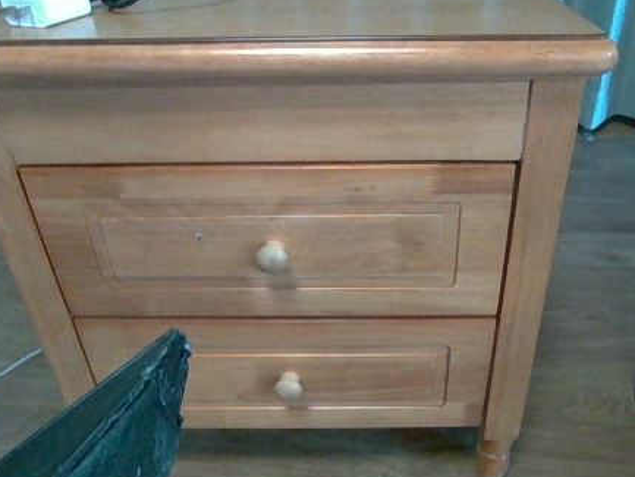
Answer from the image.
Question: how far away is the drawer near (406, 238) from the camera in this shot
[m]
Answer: Approximately 0.471 m.

